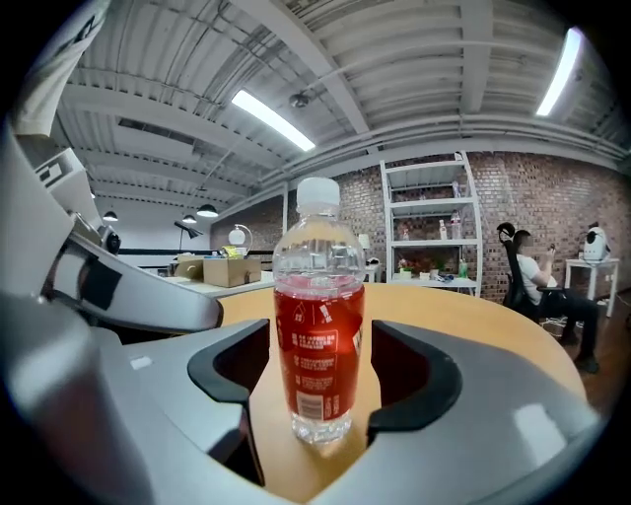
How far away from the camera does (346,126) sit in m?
2.05

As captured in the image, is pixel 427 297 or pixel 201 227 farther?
pixel 201 227

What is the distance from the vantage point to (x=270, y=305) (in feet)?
1.70

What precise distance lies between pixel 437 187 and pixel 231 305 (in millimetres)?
2611

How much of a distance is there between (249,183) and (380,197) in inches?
143.53

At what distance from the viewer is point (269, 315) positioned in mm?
435

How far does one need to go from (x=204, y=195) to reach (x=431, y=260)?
622.1 centimetres

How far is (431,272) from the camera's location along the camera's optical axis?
136.4cm

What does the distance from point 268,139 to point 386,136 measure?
2037 mm

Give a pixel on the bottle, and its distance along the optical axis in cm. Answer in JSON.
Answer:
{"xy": [317, 325], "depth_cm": 7.6}

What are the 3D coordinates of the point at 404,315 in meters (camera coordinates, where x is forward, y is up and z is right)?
(0.380, -0.196, 0.261)

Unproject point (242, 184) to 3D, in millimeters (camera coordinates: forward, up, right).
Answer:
(3994, 1933, -2250)

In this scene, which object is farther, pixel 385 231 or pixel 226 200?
pixel 226 200

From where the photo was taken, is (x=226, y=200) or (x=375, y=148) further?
(x=226, y=200)

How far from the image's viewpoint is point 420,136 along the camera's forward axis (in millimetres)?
1556

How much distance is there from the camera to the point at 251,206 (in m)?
4.25

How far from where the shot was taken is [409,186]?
1851mm

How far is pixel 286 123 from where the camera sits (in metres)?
1.40
